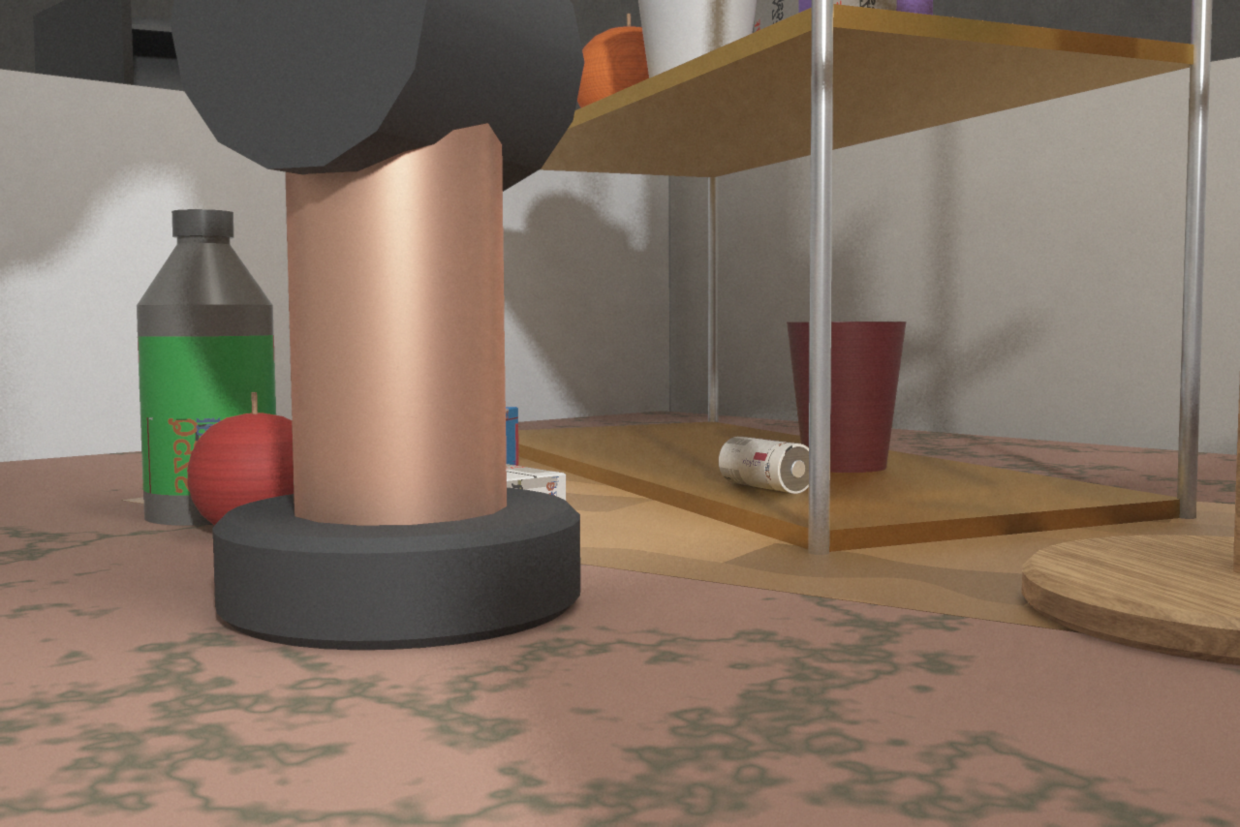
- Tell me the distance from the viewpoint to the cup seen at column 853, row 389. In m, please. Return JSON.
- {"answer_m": 0.705}
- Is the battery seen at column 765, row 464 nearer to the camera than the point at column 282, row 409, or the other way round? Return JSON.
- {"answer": "battery seen at column 765, row 464"}
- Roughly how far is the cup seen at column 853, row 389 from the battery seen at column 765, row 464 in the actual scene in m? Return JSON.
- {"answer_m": 0.103}
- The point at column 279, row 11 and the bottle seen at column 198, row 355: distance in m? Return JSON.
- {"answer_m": 0.264}
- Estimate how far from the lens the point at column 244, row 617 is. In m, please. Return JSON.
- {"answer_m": 0.385}
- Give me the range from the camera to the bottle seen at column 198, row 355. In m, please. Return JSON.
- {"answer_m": 0.596}
